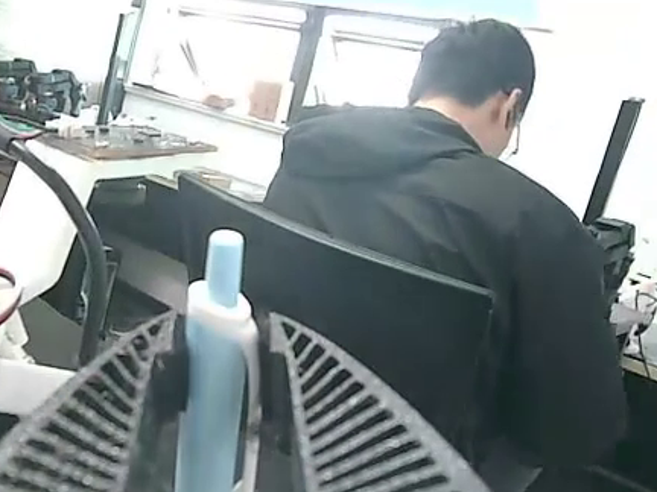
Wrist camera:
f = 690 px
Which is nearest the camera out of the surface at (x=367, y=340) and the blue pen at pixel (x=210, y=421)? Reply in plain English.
The blue pen at pixel (x=210, y=421) is in front.
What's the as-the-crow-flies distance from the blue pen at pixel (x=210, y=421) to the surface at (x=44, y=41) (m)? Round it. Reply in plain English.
Looks like 3.3 meters.
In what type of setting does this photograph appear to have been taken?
An indoor workspace with desks
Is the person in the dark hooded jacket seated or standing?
Seated
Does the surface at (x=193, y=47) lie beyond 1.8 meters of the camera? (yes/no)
Yes.
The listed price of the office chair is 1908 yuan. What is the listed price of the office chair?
The listed price of the office chair is 1908 yuan.
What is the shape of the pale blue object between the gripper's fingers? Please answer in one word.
Cylindrical
